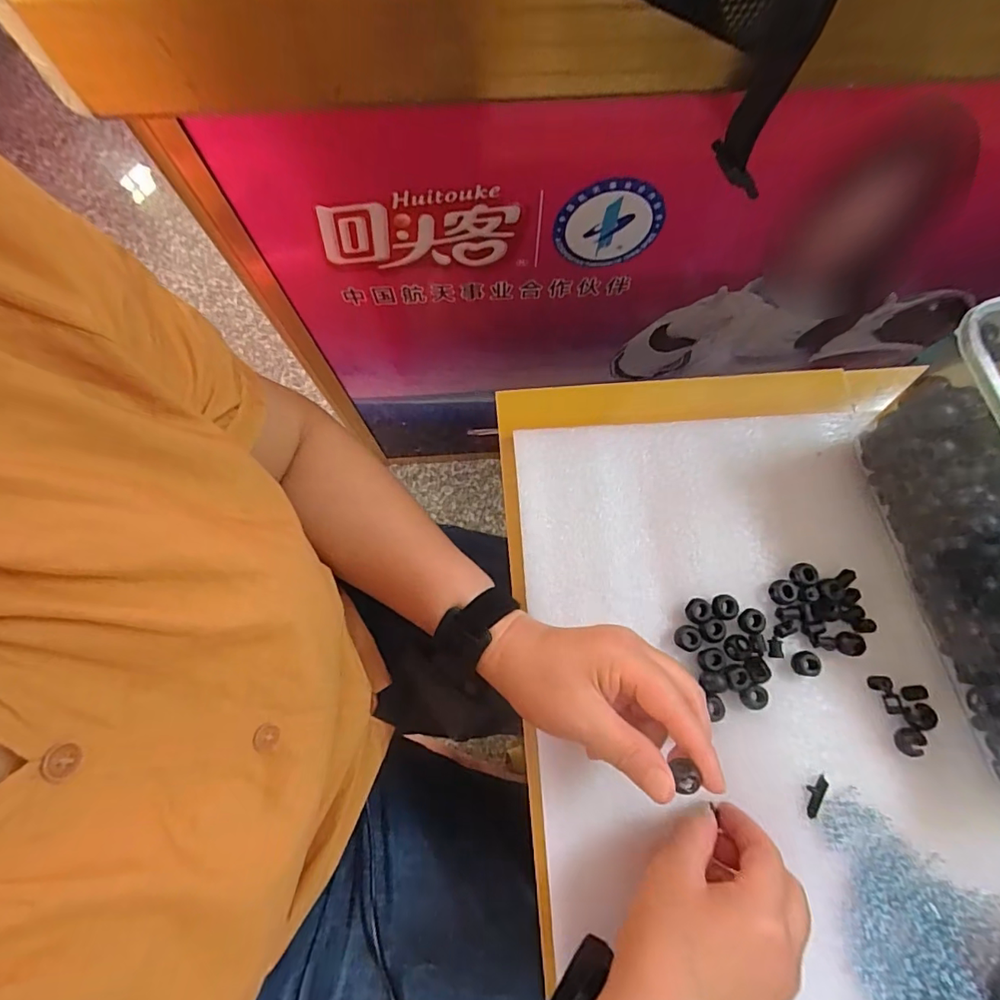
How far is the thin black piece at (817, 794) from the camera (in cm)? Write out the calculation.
Endpoints: (823, 775), (807, 816)
Physical size ≈ 2.9 cm
Size in pixels = sqrt((823 - 807)^2 + (816 - 775)^2) = 44 px
Focal length ≈ 510 px
Distance = focal length * physical size / size in pixels = 510 * 2.9 / 44 = 33.6 cm
